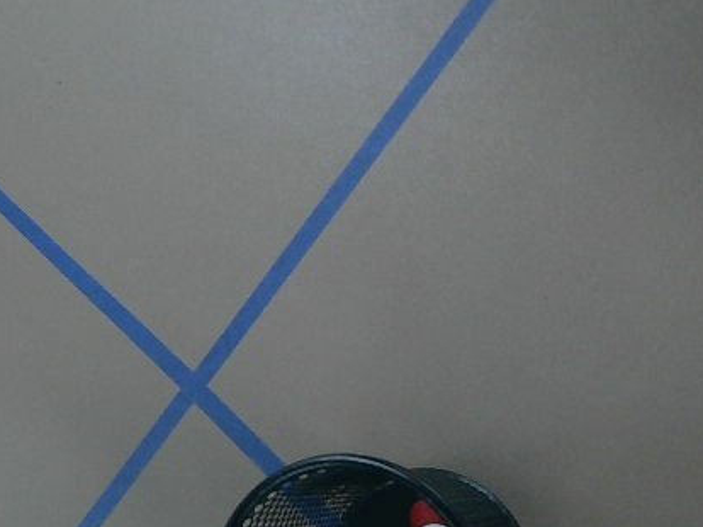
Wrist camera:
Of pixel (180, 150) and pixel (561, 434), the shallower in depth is pixel (561, 434).
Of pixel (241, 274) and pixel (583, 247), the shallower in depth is pixel (583, 247).
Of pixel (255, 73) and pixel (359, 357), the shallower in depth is pixel (359, 357).
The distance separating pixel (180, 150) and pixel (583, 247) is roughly 20.2cm.
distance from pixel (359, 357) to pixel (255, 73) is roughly 15.4cm
